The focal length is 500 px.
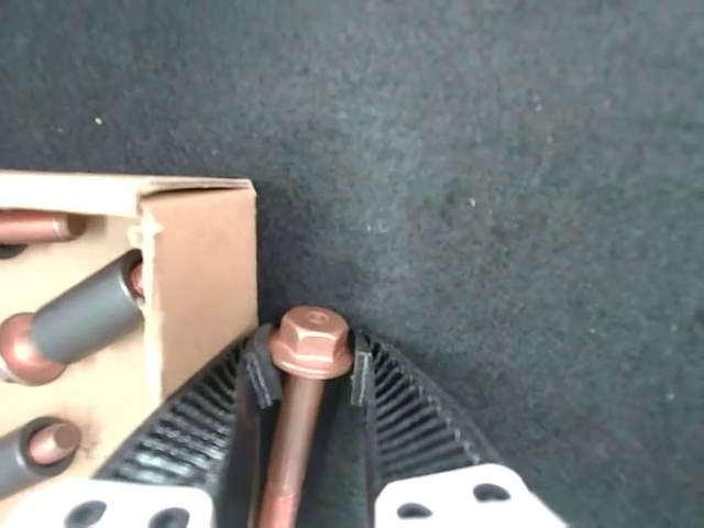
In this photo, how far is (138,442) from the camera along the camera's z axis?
86 millimetres

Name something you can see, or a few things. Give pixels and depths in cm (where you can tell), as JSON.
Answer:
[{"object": "copper bolt", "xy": [299, 422], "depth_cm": 12.4}, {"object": "box", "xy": [204, 276]}]

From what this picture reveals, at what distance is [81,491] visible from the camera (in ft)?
0.242
